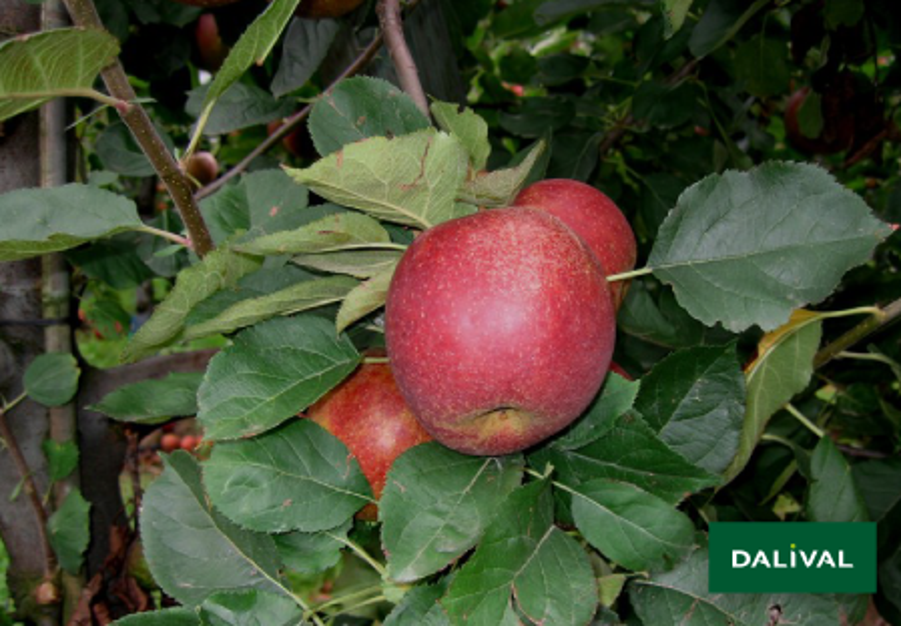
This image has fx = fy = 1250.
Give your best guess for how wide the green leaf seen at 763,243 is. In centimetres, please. It measures about 5.2 cm.
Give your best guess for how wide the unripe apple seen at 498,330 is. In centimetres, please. It measures about 7.7 cm.
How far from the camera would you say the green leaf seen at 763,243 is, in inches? 16.4 in or so.
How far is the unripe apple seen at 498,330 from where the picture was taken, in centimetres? Maybe 38.4 cm.
